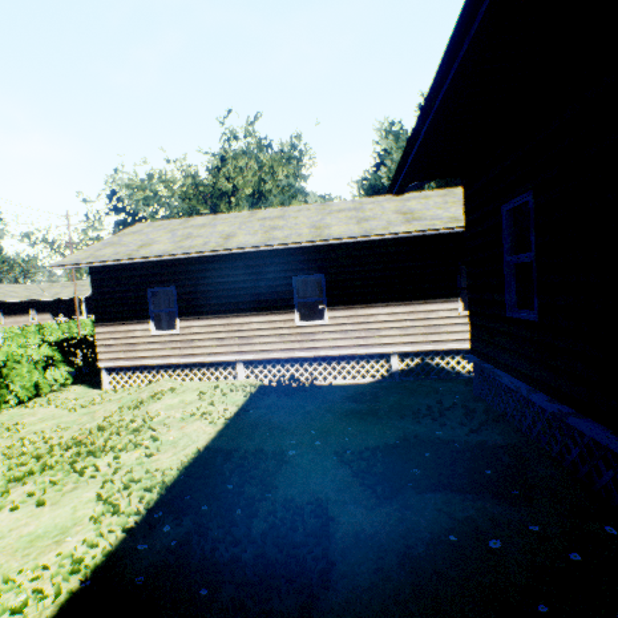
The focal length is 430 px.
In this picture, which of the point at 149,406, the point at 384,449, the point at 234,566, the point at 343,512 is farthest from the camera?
the point at 149,406

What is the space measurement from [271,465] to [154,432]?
267 cm

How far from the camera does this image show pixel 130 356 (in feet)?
47.0

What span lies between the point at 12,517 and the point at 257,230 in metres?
11.4

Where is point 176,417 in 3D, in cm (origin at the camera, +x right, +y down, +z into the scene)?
(-259, 212, 804)

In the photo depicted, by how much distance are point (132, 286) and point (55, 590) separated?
1210 centimetres

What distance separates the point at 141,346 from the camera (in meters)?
14.3

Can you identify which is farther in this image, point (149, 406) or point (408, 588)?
point (149, 406)

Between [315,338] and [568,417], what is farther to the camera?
[315,338]

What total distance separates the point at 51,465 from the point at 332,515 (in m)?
4.15

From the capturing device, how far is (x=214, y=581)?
3.28 meters

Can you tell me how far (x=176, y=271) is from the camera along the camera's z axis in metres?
14.0

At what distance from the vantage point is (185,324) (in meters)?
14.1

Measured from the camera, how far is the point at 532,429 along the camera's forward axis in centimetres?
608

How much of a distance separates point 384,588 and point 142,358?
503 inches

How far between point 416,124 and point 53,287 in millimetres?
59191

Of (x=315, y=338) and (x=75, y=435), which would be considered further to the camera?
(x=315, y=338)

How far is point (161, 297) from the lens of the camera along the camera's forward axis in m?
19.5

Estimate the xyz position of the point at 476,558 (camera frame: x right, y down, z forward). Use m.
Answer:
(1.35, 2.03, 3.51)

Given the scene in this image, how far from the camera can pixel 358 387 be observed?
31.9 ft

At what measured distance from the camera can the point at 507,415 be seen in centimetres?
703

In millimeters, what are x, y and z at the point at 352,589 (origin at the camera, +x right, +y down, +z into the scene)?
(323, 2115, 3191)

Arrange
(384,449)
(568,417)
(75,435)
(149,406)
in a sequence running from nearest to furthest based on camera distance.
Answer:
1. (568,417)
2. (384,449)
3. (75,435)
4. (149,406)
